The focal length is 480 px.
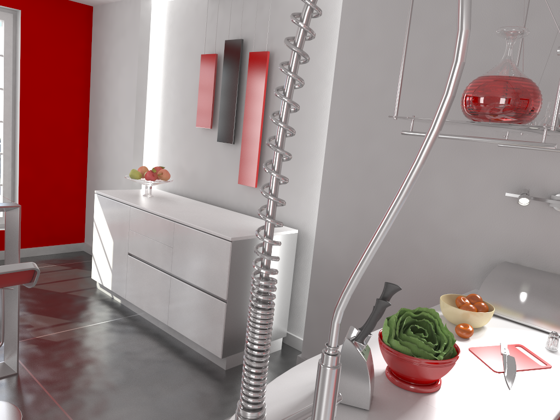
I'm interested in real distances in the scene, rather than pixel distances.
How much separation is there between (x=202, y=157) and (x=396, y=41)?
6.90ft

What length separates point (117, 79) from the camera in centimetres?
473

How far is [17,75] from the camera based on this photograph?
468 centimetres

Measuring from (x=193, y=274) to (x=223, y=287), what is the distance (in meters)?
0.31

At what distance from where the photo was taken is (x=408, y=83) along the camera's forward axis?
2591mm

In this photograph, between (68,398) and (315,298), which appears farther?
(315,298)

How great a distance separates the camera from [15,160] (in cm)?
484

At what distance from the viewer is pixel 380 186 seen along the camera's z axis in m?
2.74

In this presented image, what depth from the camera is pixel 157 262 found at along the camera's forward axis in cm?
352

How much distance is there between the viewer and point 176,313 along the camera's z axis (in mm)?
3384

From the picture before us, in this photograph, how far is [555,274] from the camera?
2.12 m

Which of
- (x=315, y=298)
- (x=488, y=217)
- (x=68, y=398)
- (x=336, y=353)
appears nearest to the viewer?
(x=336, y=353)

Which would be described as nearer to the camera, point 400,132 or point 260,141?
point 400,132

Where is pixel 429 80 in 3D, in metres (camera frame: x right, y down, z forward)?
(0.77, -0.67, 2.51)

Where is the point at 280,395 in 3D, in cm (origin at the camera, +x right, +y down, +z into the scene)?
(0, 48, 126)

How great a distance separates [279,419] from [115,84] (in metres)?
4.32

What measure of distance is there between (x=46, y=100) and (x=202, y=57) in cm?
188

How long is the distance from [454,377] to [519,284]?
0.80 metres

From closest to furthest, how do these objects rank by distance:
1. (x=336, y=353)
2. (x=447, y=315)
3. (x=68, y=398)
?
(x=336, y=353), (x=447, y=315), (x=68, y=398)

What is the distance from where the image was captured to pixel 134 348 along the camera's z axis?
328cm

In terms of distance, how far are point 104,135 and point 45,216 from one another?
3.46ft

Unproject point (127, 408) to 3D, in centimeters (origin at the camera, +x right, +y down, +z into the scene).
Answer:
(-82, 107, 260)

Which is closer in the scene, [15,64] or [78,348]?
[78,348]
